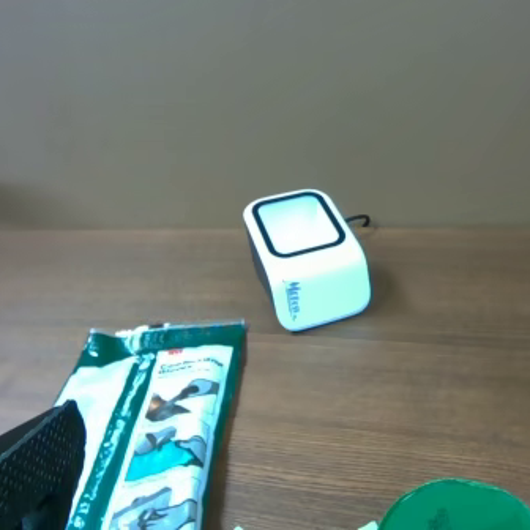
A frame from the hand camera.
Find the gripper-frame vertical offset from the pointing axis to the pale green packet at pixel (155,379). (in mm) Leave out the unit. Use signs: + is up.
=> -182
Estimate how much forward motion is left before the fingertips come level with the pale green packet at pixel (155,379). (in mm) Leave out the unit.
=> 237
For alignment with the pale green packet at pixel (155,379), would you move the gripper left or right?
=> left
